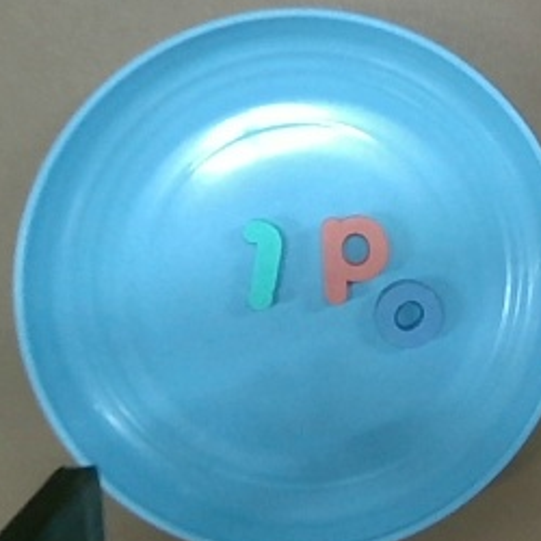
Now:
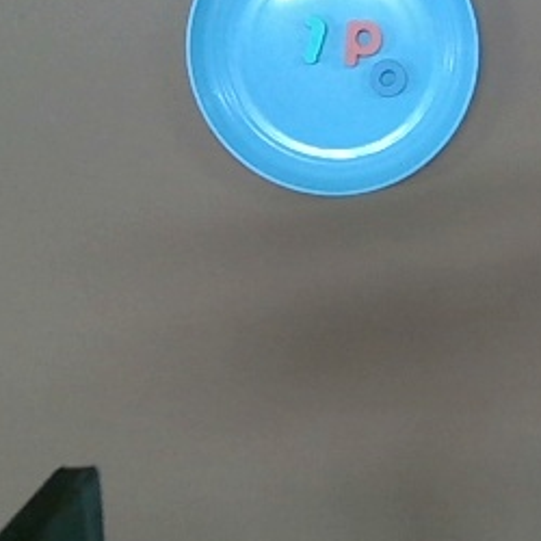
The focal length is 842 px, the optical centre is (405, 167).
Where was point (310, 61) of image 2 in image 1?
[261, 304]
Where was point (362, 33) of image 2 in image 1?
[352, 240]
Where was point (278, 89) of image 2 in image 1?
[205, 363]
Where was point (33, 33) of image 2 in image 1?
out of view
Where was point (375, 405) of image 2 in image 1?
out of view
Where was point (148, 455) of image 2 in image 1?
out of view
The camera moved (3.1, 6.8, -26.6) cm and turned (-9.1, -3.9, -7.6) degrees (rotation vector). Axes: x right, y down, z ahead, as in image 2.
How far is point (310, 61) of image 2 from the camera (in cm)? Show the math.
In image 1: (261, 304)
Lens distortion: small
Corrected for the turn = (261, 304) rotated by (9.1, 3.9, 7.6) degrees = (313, 153)
Shift in y = 153 - 61 = 92 px
Pixels from centre = 153 - 167 = -14 px
Depth = (focal length * move down - pixels from centre * move ahead) / shift = (842 * 6.8 - (-14) * (-26.6)) / 92 = (5725.6 - 372.4) / 92 = 5353.2 / 92 = 58.2 cm
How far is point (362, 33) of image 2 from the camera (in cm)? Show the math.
In image 1: (352, 240)
Lens distortion: small
Corrected for the turn = (352, 240) rotated by (9.1, 3.9, 7.6) degrees = (409, 102)
Shift in y = 102 - 33 = 69 px
Pixels from centre = 102 - 167 = -65 px
Depth = (focal length * move down - pixels from centre * move ahead) / shift = (842 * 6.8 - (-65) * (-26.6)) / 69 = (5725.6 - 1729) / 69 = 3996.6 / 69 = 57.9 cm
